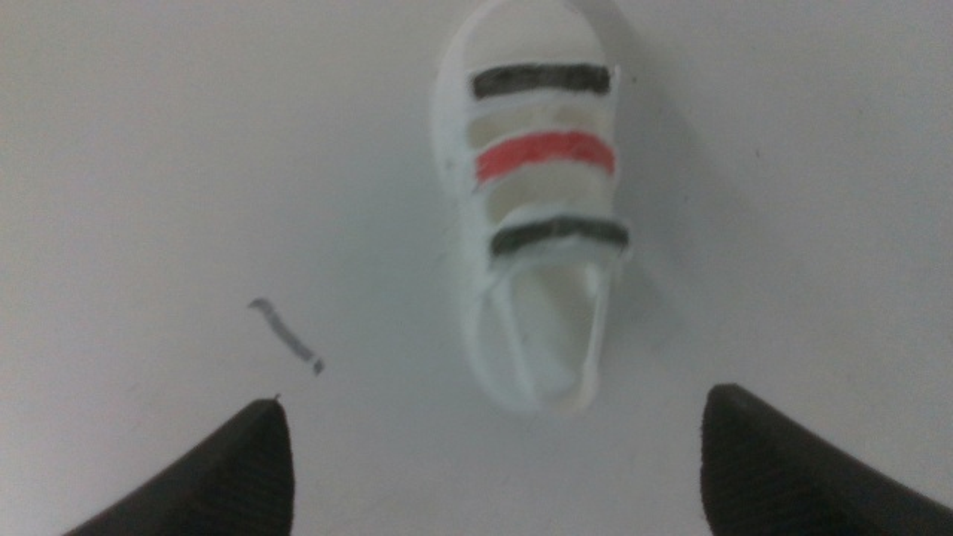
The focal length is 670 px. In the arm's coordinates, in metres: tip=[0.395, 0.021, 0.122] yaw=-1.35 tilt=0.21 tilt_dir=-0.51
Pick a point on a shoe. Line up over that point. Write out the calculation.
Shoe: at (539, 224)
Where the gripper would land: (446, 281)
Offset right in the image: about 0.025 m
Offset up in the image: about 0.024 m
Image right, in the arm's axes = (cos(yaw), sin(yaw)) = (cos(-1.35), sin(-1.35)) = (0.219, -0.976)
Image up, in the arm's axes = (-sin(yaw), cos(yaw)) = (0.976, 0.219)
Move = offset right * image right + offset up * image up = 0.025 * (0.219, -0.976) + 0.024 * (0.976, 0.219) = (0.029, -0.019) m
New position = tip + move = (0.395, 0.021) + (0.029, -0.019) = (0.424, 0.002) m
Length of the move = sqrt(0.029^2 + (-0.019)^2) = 0.035 m
Lined up before moving (within 0.02 m)? 0.035 >= 0.02, so no
